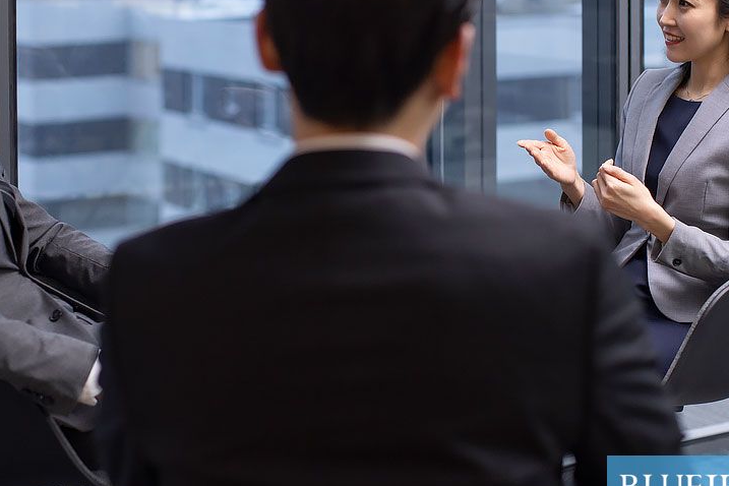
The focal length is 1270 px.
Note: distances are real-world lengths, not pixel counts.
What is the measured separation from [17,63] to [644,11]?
172cm

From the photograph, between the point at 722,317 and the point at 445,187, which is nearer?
the point at 445,187

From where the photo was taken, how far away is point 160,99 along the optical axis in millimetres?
3565

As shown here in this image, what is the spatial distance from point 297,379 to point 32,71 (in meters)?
2.44

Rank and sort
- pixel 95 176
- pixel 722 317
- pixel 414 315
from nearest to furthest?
pixel 414 315 < pixel 722 317 < pixel 95 176

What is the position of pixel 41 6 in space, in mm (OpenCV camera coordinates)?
(-835, -611, 3277)

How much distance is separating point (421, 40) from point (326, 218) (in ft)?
0.56

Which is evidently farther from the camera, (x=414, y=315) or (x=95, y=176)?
(x=95, y=176)

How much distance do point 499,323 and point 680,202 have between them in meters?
1.67

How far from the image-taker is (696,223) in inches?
103

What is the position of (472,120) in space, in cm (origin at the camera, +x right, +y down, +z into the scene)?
(30, -34, 348)

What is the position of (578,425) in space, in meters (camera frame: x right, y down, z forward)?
(0.19, 0.16, 1.11)

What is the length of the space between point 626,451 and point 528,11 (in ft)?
8.30

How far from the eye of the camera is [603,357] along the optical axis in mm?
1086

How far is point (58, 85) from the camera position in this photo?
3.36m

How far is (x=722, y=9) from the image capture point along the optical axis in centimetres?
261

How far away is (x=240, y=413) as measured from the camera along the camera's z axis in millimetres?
1076

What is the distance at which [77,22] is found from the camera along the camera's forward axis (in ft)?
11.0

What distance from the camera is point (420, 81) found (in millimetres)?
1102

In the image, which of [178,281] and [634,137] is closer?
[178,281]

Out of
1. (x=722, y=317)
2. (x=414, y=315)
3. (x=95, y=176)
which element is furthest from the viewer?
(x=95, y=176)

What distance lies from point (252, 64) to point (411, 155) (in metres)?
2.58

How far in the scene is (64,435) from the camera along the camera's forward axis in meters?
2.12
